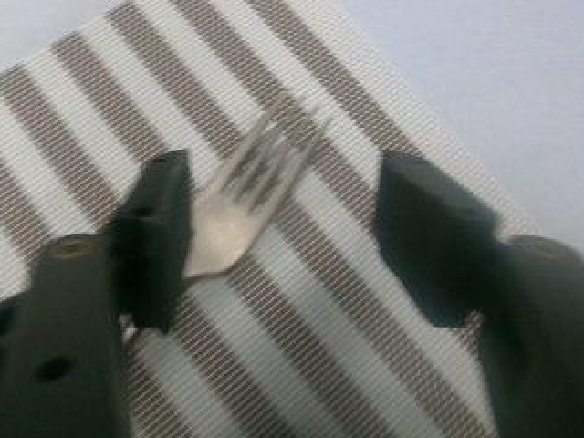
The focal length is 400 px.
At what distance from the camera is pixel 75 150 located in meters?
0.12

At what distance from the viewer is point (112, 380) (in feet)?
0.16

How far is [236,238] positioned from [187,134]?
39 mm

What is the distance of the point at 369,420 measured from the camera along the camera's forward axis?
119 mm

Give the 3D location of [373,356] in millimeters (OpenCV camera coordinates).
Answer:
(25, 42, 124)

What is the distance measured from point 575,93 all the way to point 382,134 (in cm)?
7.7

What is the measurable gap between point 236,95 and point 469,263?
0.09 meters

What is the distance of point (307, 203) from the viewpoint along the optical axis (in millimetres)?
131

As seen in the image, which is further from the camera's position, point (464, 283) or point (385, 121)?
point (385, 121)

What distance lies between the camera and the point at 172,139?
12.9cm

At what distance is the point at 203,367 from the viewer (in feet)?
0.38

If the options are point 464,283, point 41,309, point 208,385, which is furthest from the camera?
point 208,385

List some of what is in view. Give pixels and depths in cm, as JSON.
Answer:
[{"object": "brown-and-white striped placemat", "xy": [329, 302], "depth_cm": 12.5}, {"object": "metal fork", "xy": [230, 227], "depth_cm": 12.6}]

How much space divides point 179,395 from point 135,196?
0.07 metres

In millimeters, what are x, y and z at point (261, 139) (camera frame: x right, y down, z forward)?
(-10, -27, 134)

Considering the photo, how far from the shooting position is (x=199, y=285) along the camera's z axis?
120 millimetres

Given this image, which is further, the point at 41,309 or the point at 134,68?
the point at 134,68

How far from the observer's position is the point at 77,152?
0.12 metres
